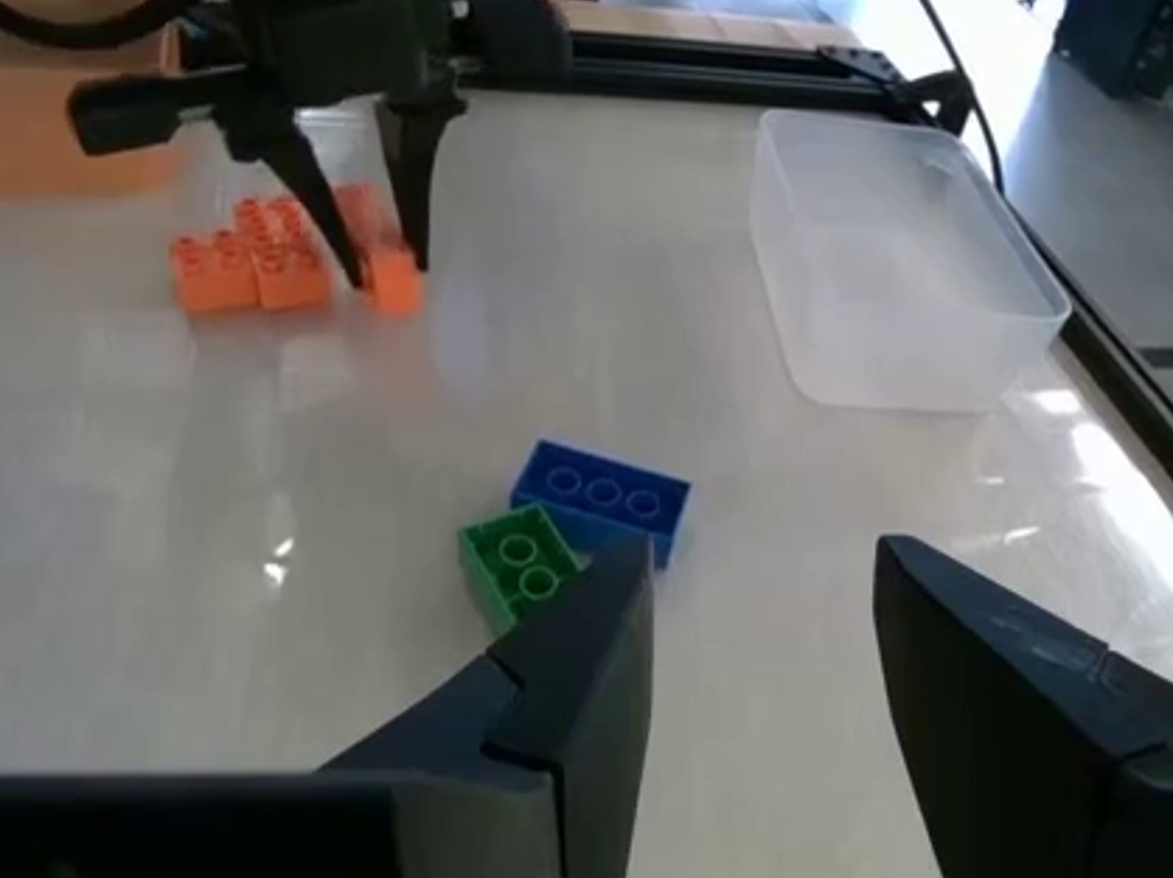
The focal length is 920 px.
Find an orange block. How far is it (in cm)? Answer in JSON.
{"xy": [214, 273], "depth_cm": 40.3}
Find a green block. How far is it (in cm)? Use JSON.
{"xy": [520, 562], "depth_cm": 32.1}
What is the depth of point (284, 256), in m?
0.42
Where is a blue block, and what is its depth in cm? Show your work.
Location: (607, 497)
Edges: (518, 482), (676, 529)
Span in the image = sqrt((676 - 518)**2 + (529 - 482)**2) = 165 px
True span ~ 6.5 cm
Depth = focal length * true span / span in the image = 920 * 6.5 / 165 = 36.2 cm
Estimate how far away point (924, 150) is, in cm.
54.1
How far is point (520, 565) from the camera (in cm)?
32.1
